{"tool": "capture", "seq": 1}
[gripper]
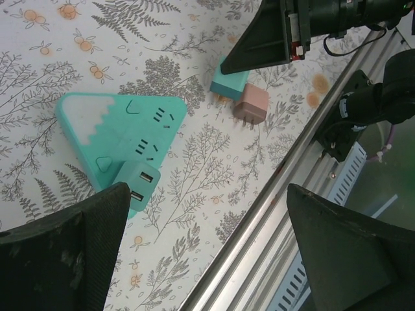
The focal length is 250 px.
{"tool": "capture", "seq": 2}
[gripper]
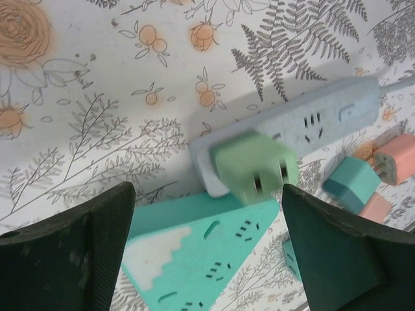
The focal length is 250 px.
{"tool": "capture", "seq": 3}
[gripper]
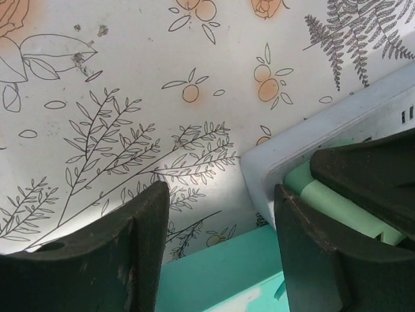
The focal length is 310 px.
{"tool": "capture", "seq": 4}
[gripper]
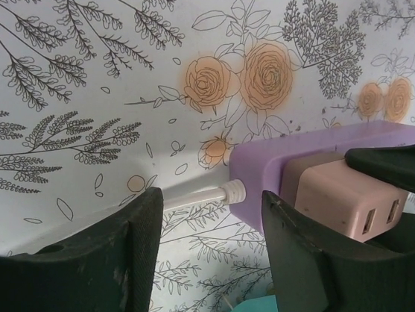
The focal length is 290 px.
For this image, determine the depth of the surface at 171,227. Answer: about 0.168 m
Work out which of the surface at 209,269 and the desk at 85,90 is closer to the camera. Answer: the desk at 85,90
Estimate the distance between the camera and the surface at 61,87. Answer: about 0.124 m
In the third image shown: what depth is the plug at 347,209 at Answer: about 0.118 m
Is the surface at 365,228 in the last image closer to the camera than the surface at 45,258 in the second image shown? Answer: no
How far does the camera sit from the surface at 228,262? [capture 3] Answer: about 0.150 m
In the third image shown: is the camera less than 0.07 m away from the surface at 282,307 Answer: no
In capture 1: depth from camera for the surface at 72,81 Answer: about 0.284 m
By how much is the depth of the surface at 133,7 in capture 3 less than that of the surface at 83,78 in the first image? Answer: 0.167 m
